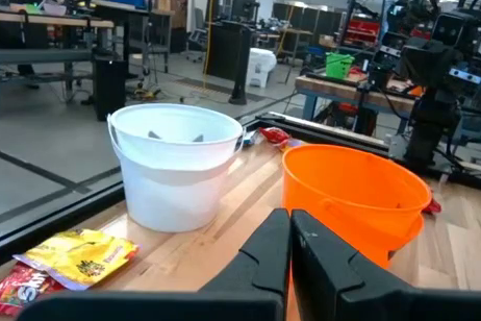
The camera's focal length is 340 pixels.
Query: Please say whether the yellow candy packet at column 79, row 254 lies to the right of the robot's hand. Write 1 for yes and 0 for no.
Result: 0
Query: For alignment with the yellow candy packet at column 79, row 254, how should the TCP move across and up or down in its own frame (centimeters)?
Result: 17.9cm to the left and 12.6cm down
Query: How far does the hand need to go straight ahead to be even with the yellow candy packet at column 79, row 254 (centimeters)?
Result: 16.7cm
